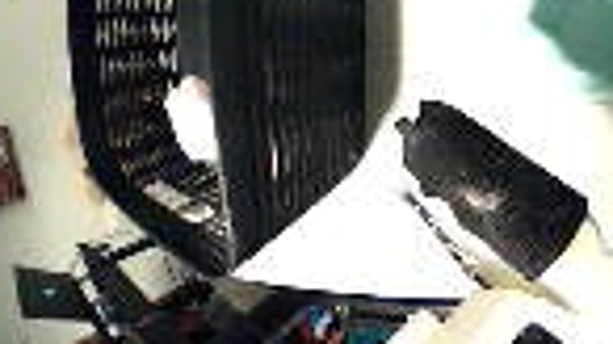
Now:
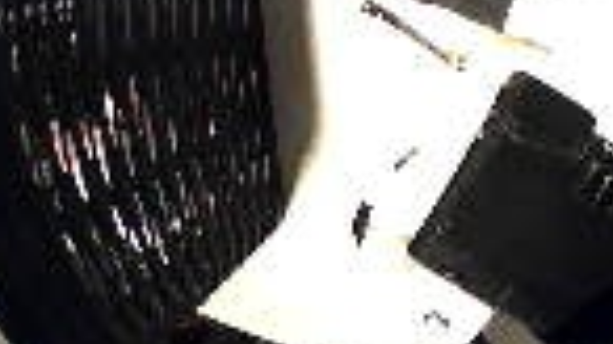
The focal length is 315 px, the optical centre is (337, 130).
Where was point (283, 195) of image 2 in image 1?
[361, 145]
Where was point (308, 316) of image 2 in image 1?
[362, 257]
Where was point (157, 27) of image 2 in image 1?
[325, 17]
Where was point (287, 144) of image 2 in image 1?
[372, 109]
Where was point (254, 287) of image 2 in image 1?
[314, 238]
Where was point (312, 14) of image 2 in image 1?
[402, 24]
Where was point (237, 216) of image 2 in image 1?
[341, 150]
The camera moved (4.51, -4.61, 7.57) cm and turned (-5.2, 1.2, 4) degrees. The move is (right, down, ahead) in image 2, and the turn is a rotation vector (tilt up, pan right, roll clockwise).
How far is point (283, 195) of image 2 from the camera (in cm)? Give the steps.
In image 1: (361, 145)
Lens distortion: small
Without the rotation = (361, 145) rotated by (5.2, -1.2, -4) degrees = (354, 115)
Shift in y = 115 - 195 = -80 px
Pixels from centre = 115 - 130 = -15 px
Depth = (focal length * move down - pixels from centre * move ahead) / shift = (315 * (-4.61) - (-15) * 7.57) / (-80) = (-1452.15 - (-113.55)) / (-80) = -1338.6 / (-80) = 16.7 cm
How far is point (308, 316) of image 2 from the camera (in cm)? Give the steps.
In image 1: (362, 257)
Lens distortion: too large to triangulate
Estimated depth: about 20.8 cm
